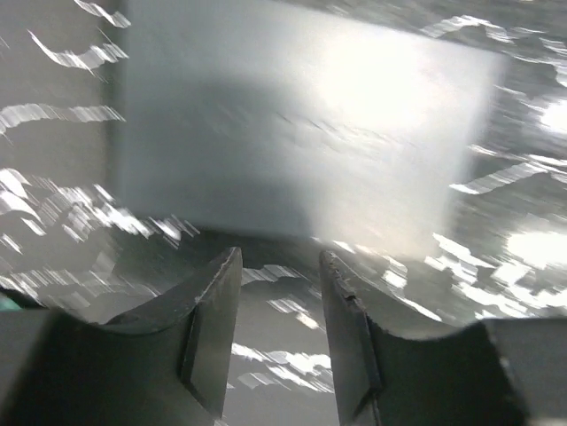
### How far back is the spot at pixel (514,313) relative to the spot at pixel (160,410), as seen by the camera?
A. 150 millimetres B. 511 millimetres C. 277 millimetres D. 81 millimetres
A. 150 millimetres

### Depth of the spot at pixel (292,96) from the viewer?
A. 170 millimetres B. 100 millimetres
A. 170 millimetres

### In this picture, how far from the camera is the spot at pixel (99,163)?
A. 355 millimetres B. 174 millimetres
B. 174 millimetres

